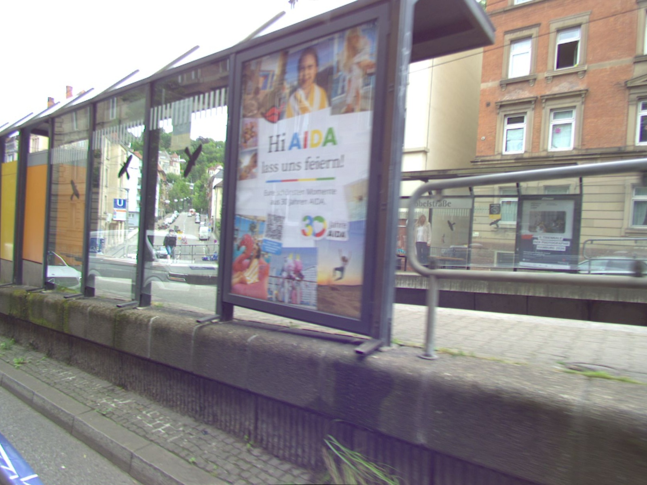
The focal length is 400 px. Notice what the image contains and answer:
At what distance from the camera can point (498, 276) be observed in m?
1.91

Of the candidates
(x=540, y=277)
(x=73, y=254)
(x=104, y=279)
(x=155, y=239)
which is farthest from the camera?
(x=104, y=279)

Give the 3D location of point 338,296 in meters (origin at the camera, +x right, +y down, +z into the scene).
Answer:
(0.47, 1.65, 12.75)

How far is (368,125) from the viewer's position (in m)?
2.31

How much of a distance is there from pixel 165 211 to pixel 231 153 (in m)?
14.1

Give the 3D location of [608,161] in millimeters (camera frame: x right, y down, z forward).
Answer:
(1141, -316, 1632)

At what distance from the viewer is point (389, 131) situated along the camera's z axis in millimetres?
2169

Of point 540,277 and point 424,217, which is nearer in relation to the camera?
point 540,277

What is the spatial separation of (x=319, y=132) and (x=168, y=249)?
61.3ft

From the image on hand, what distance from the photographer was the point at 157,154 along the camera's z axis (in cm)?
383

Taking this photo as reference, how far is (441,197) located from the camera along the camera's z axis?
206cm

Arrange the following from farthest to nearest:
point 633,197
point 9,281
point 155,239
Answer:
point 9,281
point 155,239
point 633,197

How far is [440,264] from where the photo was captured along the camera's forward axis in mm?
2032

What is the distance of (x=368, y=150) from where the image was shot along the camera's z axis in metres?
2.31

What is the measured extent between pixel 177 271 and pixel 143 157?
1400 centimetres

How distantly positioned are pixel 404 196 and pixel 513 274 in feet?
2.08

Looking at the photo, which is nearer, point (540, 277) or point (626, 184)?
point (626, 184)

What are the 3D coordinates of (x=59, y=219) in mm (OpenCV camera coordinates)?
(-3575, -299, 5399)

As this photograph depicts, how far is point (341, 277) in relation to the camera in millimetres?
11741

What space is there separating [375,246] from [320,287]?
431 inches

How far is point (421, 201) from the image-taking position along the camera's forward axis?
2.10 metres

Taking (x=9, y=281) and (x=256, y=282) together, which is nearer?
(x=9, y=281)

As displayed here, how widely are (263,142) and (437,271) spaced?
1.54 meters
